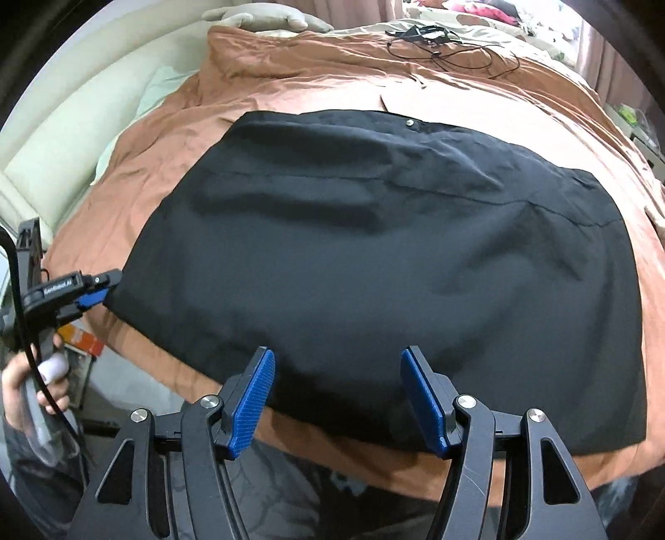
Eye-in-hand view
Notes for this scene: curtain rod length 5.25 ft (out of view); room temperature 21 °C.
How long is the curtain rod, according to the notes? The notes give the curtain rod's length as 5.25 ft.
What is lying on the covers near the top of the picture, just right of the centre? It is a tangle of thin black cables.
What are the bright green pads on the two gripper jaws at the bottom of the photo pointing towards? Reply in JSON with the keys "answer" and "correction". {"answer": "the dark cloth", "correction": "The pads on the jaws are blue, not green."}
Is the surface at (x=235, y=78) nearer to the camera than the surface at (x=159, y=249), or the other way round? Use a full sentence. When the surface at (x=159, y=249) and the surface at (x=235, y=78) are compared by distance to the camera, the closer is the surface at (x=159, y=249).
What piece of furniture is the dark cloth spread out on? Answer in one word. Bed
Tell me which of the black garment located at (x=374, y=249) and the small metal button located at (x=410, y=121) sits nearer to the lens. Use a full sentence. Comparing the black garment located at (x=374, y=249) and the small metal button located at (x=410, y=121), the smaller distance from the camera belongs to the black garment.
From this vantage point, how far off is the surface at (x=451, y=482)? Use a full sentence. The distance from the camera to the surface at (x=451, y=482) is 4.6 cm.
